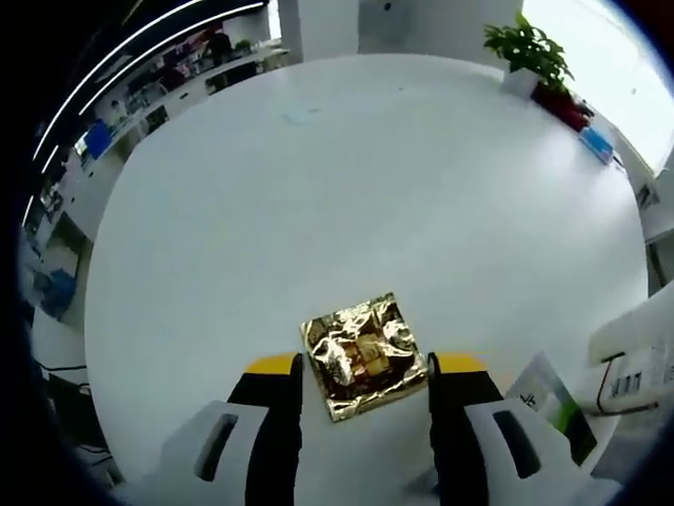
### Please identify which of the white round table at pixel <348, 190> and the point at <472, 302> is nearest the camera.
Going with the point at <472, 302>.

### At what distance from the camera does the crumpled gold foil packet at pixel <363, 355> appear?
Depth: 12.0 centimeters.

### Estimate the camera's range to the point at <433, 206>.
That's 17.6 centimeters.

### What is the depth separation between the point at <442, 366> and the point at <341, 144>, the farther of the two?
Estimated 14.1 centimeters.

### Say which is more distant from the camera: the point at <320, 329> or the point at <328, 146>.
My answer is the point at <328, 146>.

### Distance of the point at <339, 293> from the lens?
Approximately 14.0 centimeters.

